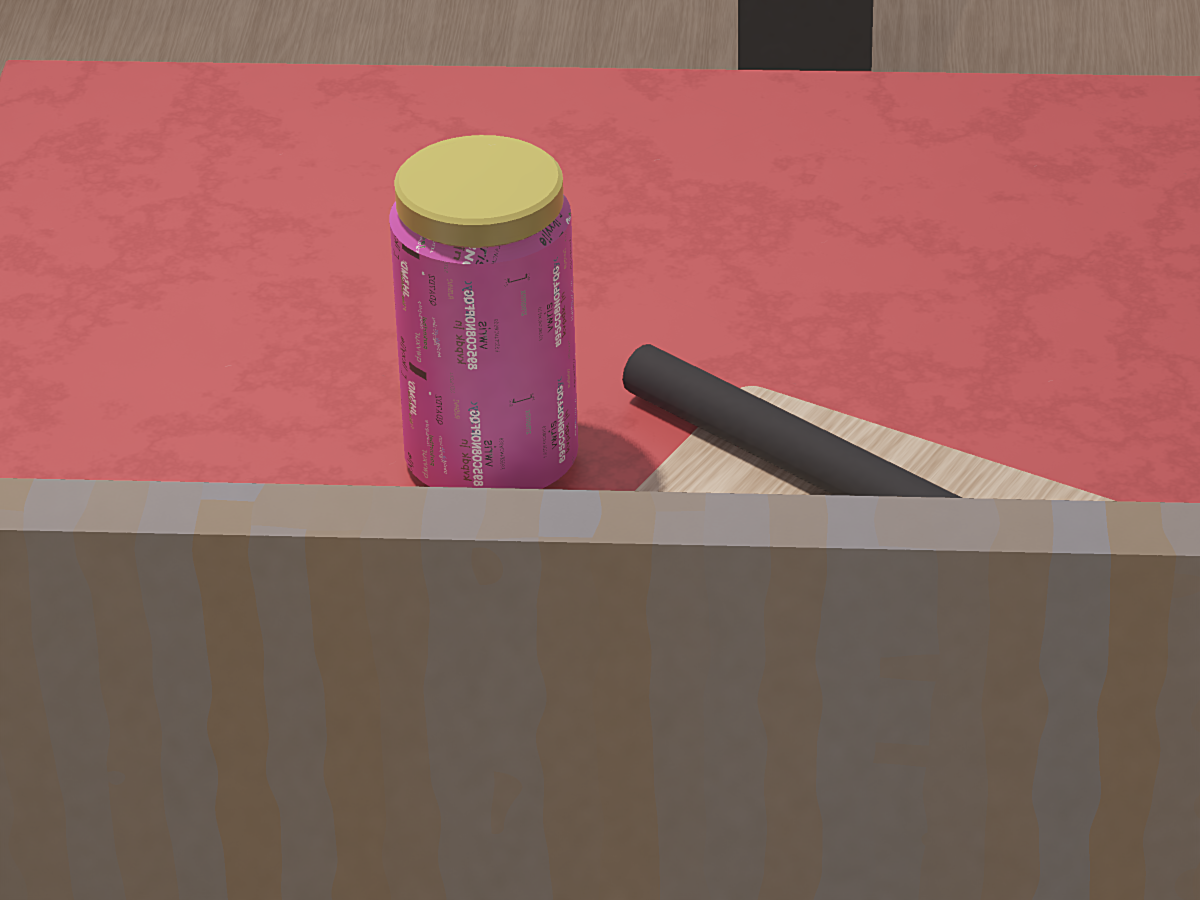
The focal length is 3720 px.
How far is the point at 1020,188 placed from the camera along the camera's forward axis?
190.9 cm

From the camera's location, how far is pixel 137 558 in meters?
0.85

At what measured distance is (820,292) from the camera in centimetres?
183.4

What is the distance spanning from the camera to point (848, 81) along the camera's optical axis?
2.00m

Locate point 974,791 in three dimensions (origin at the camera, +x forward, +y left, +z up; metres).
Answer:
(0.876, -0.088, -0.080)

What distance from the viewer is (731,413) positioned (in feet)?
5.62

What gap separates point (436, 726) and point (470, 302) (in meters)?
0.76

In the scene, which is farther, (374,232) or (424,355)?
(374,232)

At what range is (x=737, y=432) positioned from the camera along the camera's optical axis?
171.1cm

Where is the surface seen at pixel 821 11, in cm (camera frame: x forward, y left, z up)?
(343.5, -20.4, 40.4)

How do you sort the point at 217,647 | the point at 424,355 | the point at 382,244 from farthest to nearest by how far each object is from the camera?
the point at 382,244 → the point at 424,355 → the point at 217,647

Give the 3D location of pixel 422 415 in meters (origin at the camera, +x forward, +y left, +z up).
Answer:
(1.677, 0.080, 0.016)

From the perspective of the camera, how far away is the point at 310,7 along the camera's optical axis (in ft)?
13.19

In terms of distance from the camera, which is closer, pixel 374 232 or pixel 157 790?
pixel 157 790

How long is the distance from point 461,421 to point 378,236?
0.24 metres

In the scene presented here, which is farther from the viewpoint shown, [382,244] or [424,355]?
[382,244]

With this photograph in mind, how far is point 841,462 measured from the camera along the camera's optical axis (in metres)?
1.68

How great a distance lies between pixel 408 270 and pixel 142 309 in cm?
24.4

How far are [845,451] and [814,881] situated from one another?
79.3 centimetres

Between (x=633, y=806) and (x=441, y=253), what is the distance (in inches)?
29.79

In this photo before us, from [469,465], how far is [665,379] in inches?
4.45

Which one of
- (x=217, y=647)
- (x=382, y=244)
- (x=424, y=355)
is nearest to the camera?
(x=217, y=647)

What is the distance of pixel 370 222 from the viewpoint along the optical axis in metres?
1.90
